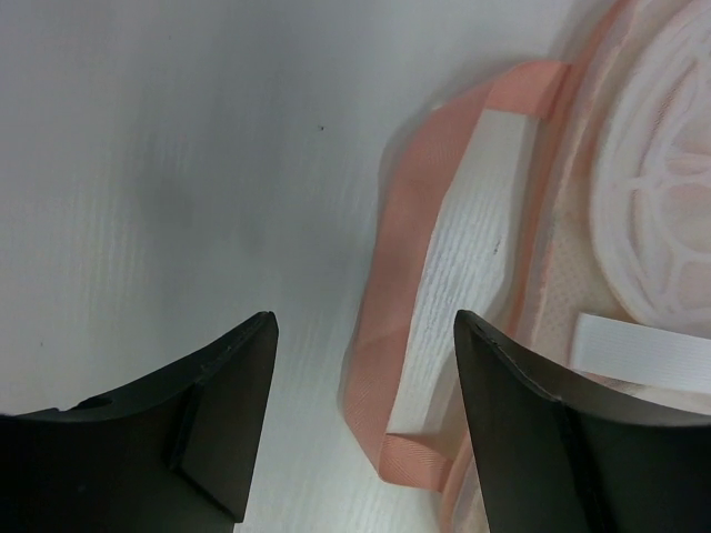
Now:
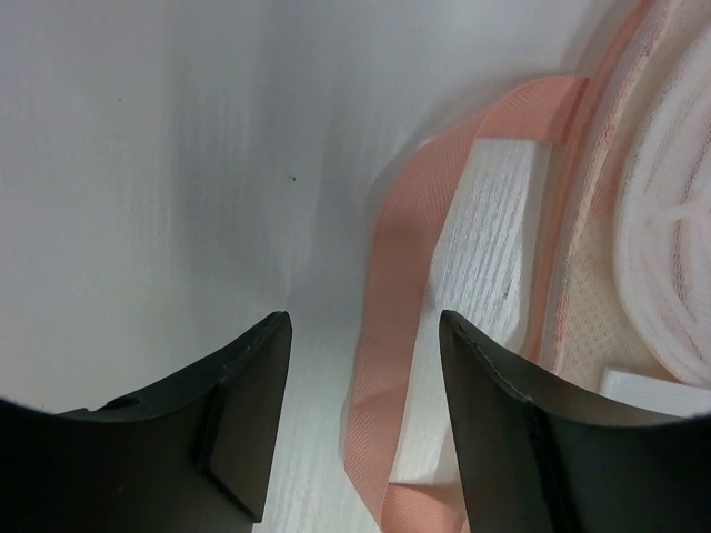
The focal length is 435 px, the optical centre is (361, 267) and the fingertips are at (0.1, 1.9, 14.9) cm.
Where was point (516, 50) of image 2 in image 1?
[515, 37]
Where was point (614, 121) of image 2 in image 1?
[592, 99]
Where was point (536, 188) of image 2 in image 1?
[524, 156]
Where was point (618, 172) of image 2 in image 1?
[593, 141]
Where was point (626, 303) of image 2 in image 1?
[597, 252]
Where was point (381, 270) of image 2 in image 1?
[392, 220]
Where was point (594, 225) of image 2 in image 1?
[573, 187]
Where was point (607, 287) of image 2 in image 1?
[581, 241]
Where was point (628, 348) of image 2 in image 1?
[596, 296]
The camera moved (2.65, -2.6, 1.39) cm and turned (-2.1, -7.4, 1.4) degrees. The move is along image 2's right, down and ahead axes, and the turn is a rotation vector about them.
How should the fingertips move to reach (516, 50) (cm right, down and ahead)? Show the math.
Same point in image 1: (515, 37)
Lens distortion: small
Corrected for the turn = (515, 37) rotated by (2.1, 7.4, -1.4) degrees = (579, -2)
Parallax in x = 579 - 516 = 63 px
Pixels from centre = 579 - 361 = 218 px
Depth = (focal length × move right - pixels from centre × move ahead) / parallax = (435 × 2.65 - 218 × 1.39) / 63 = (1152.75 - 303.02) / 63 = 849.73 / 63 = 13.5 cm
Right of the camera = (x - centre x) × depth / focal length = (516 - 361) × 13.5 / 435 = 4.8 cm
Down from the camera = (y - centre y) × depth / focal length = (50 - 267) × 13.5 / 435 = -6.7 cm
From the fingertips = (right, down, depth) - fingertips = (4.8, -6.7, 13.5) - (0.1, 1.9, 14.9) = (4.7, -8.6, -1.4) cm
If I closed now, would that point be between the fingertips? no
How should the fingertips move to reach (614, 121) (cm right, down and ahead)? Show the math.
Same point in image 1: (592, 99)
Lens distortion: small
Corrected for the turn = (592, 99) rotated by (2.1, 7.4, -1.4) degrees = (669, 59)
Parallax in y = 59 - 121 = -62 px
Pixels from centre = 59 - 267 = -208 px
Depth = (focal length × move down - pixels from centre × move ahead) / parallax = (435 × (-2.6) - (-208) × 1.39) / (-62) = (-1131 - (-289.12)) / (-62) = -841.88 / (-62) = 13.6 cm
Right of the camera = (x - centre x) × depth / focal length = (614 - 361) × 13.6 / 435 = 7.9 cm
Down from the camera = (y - centre y) × depth / focal length = (121 - 267) × 13.6 / 435 = -4.6 cm
From the fingertips = (right, down, depth) - fingertips = (7.9, -4.6, 13.6) - (0.1, 1.9, 14.9) = (7.8, -6.5, -1.3) cm
If I closed now, would that point be between the fingertips? no
